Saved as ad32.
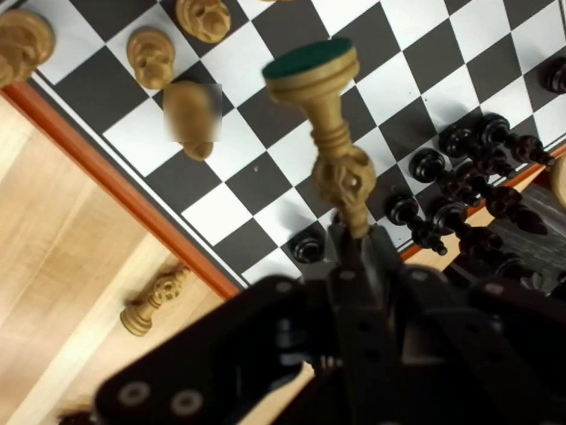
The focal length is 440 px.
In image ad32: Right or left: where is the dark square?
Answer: left
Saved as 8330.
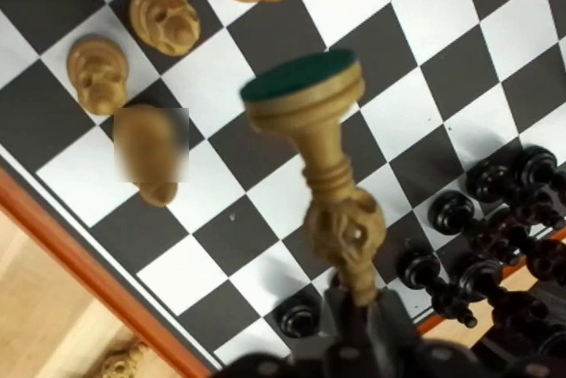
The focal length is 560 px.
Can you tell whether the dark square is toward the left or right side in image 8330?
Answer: left
